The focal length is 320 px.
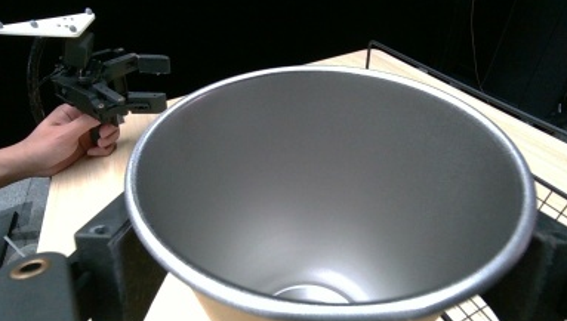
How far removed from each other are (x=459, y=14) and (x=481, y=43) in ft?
0.839

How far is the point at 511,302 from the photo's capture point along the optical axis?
7.1 centimetres

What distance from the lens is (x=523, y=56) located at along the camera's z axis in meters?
1.416

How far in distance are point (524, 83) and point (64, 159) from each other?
173.5 centimetres

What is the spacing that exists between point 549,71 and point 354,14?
86.3 cm

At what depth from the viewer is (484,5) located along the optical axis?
1416 millimetres

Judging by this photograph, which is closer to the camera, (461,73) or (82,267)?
(82,267)

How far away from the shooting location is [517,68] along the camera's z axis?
144.9cm

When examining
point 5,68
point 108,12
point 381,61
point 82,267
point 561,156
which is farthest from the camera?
point 108,12

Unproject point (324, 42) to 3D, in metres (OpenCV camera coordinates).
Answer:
(0.156, -0.446, 1.214)

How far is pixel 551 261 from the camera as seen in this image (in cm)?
6.1

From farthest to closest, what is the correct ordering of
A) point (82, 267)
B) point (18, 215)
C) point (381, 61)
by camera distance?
point (18, 215)
point (381, 61)
point (82, 267)

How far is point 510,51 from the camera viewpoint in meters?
1.457

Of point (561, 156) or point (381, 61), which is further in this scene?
point (381, 61)

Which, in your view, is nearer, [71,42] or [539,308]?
[539,308]

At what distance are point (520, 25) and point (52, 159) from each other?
173.6cm

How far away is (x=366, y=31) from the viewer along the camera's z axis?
1311 millimetres

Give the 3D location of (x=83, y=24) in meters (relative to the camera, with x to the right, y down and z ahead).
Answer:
(-0.217, -0.148, 0.344)

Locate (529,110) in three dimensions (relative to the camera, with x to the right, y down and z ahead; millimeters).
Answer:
(1100, -226, 1450)

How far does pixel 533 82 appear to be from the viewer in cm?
140.5

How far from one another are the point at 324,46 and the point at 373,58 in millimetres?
639

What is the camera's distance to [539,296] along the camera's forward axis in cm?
6.4

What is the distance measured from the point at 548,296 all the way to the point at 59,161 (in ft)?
1.562
